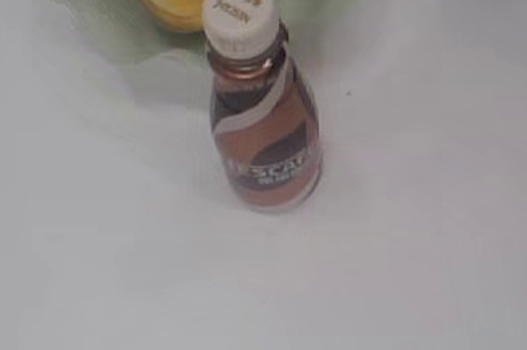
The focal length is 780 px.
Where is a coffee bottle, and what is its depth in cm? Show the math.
Position in the image: (263, 106)
Endpoints: (212, 103), (305, 80)
Span in the image = √((305 - 212)² + (103 - 80)²) = 96 px
Actual span ≈ 4.7 cm
Depth = focal length × actual span / span in the image = 780 × 4.7 / 96 = 38.2 cm
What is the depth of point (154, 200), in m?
0.492
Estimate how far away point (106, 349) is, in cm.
47.0
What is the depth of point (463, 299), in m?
0.447
